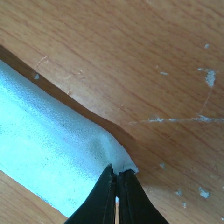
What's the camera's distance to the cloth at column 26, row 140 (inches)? 4.0 in
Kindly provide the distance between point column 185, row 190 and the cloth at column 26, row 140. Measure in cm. 8.9 cm
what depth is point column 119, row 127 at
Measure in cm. 8.9 cm
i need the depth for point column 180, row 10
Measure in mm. 69 mm
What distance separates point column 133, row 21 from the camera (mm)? 74 mm
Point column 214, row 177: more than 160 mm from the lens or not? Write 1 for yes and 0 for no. 0
